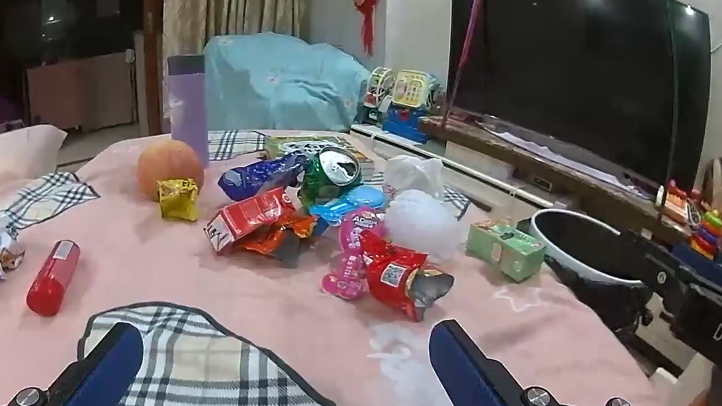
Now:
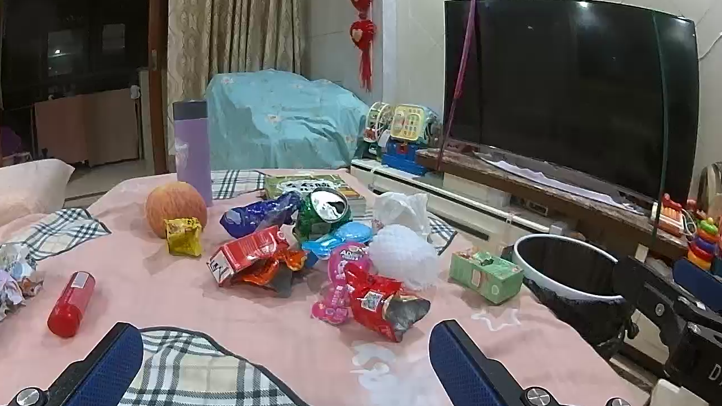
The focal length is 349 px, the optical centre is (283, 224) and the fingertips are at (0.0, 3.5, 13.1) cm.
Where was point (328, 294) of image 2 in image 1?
[340, 265]
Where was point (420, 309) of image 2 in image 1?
[442, 285]
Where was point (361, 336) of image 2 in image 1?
[378, 314]
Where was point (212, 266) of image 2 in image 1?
[210, 232]
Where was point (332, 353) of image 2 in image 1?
[347, 334]
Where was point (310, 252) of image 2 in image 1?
[319, 217]
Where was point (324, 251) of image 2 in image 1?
[334, 217]
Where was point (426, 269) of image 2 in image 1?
[447, 240]
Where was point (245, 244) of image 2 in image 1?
[247, 207]
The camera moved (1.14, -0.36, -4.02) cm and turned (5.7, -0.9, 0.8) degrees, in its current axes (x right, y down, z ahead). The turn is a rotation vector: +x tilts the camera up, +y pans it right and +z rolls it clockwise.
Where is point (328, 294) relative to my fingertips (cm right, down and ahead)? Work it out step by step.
Same point in image 1: (340, 265)
Lens distortion: small
With the camera's turn undone = (340, 265) rotated by (-5.7, 0.9, -0.8) degrees = (347, 300)
Disparity in x = 347 - 328 = 19 px
Pixels from centre = 347 - 283 = 64 px
Depth = (focal length × move right - pixels from centre × move ahead) / disparity = (349 × 1.14 - 64 × (-4.02)) / 19 = (397.86 - (-257.28)) / 19 = 655.14 / 19 = 34.5 cm
Right of the camera ≈ 4.5 cm
Down from the camera ≈ 7.1 cm
From the fingertips = (right, down, depth) - fingertips = (4.5, 7.1, 34.5) - (0.0, 3.5, 13.1) = (4.5, 3.6, 21.4) cm
Between the fingers? no
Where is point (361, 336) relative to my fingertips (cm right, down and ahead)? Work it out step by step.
Same point in image 1: (378, 314)
Lens distortion: small
With the camera's turn undone = (378, 314) rotated by (-5.7, 0.9, -0.8) degrees = (389, 351)
Disparity in x = 389 - 361 = 28 px
Pixels from centre = 389 - 283 = 106 px
Depth = (focal length × move right - pixels from centre × move ahead) / disparity = (349 × 1.14 - 106 × (-4.02)) / 28 = (397.86 - (-426.12)) / 28 = 823.98 / 28 = 29.4 cm
Right of the camera ≈ 7.0 cm
Down from the camera ≈ 10.0 cm
From the fingertips = (right, down, depth) - fingertips = (7.0, 10.0, 29.4) - (0.0, 3.5, 13.1) = (7.0, 6.5, 16.3) cm
Between the fingers? no
